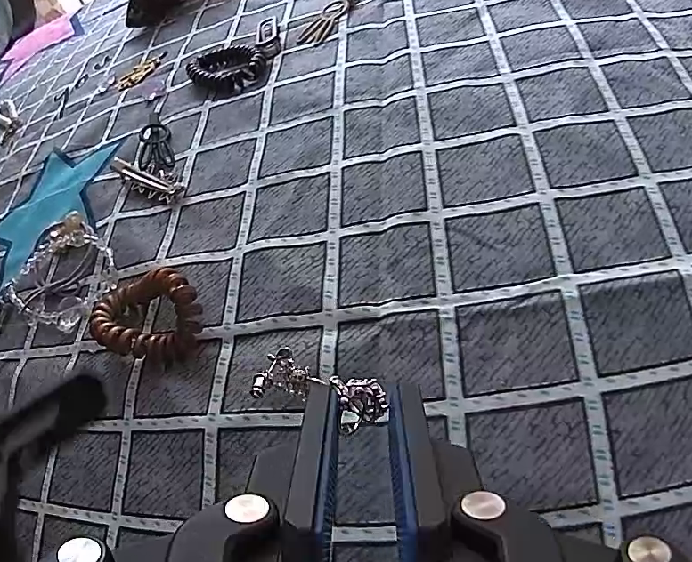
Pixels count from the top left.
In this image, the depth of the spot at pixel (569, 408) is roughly 15.6 cm.
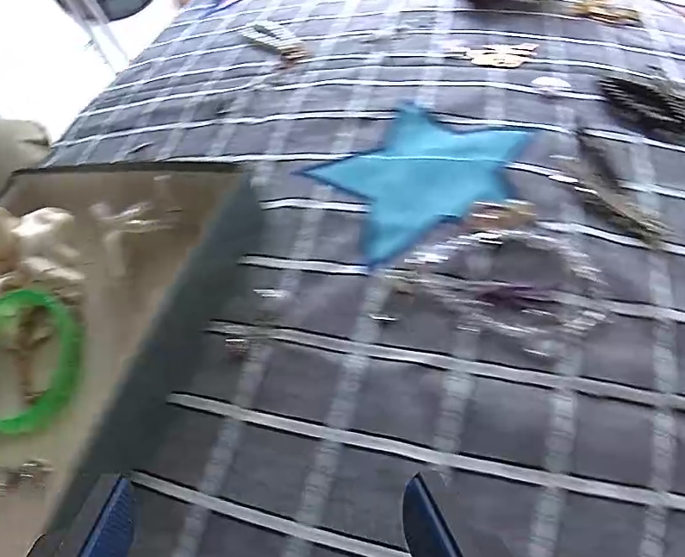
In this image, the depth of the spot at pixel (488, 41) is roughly 35.3 cm.
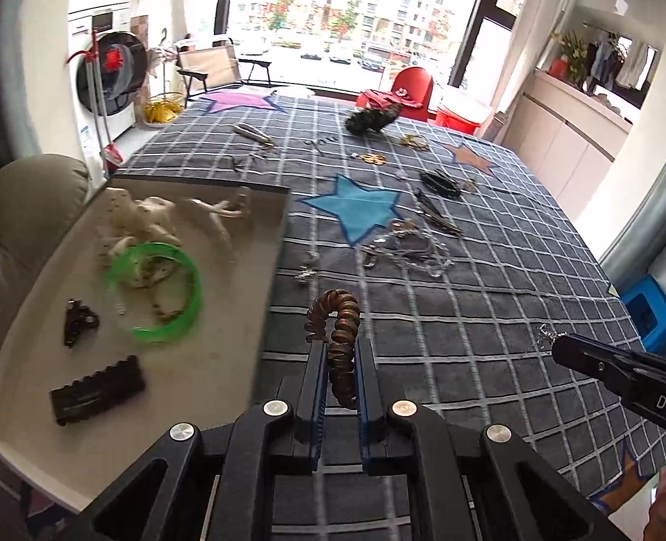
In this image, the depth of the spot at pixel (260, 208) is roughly 28.2 cm.
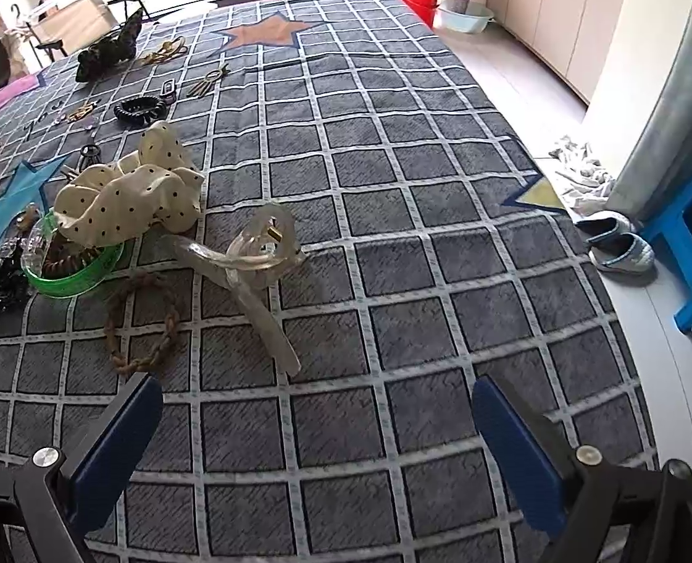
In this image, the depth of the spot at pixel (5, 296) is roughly 18.5 cm.
